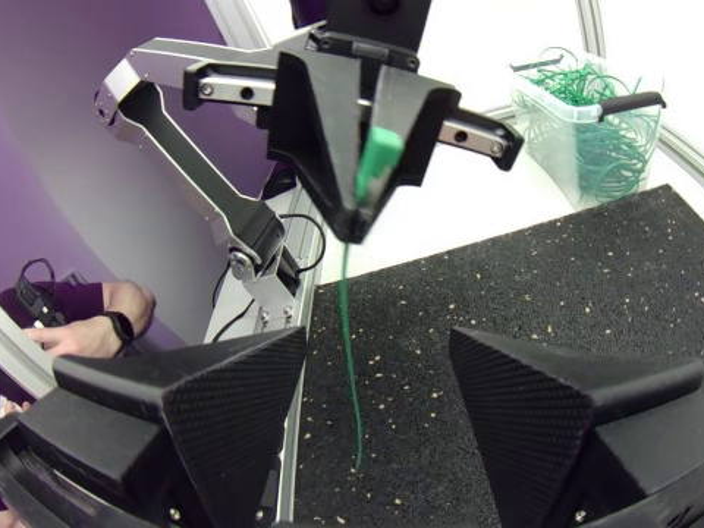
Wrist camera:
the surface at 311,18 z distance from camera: 17.3 cm.
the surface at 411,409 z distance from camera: 31.4 cm.
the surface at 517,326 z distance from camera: 32.4 cm.
